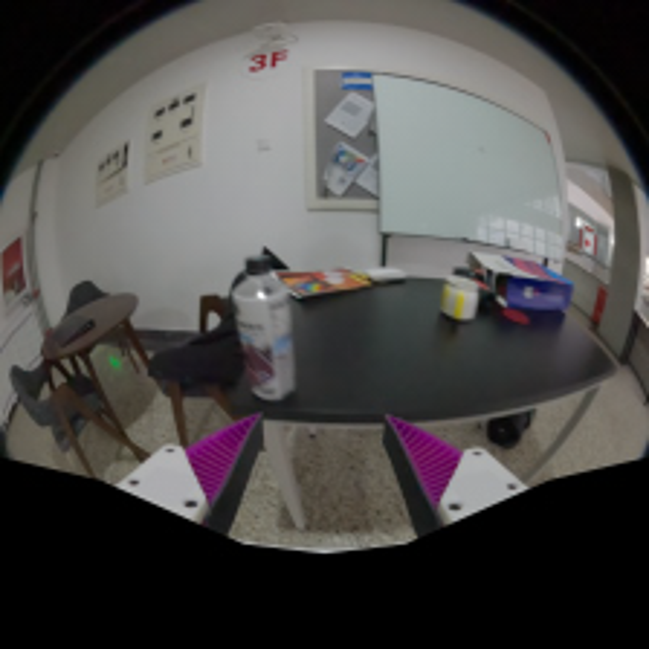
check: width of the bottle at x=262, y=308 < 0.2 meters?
yes
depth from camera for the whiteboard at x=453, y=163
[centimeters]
88.5 centimeters
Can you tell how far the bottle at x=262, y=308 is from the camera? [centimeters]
27.3 centimeters
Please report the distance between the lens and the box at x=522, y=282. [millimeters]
590 millimeters
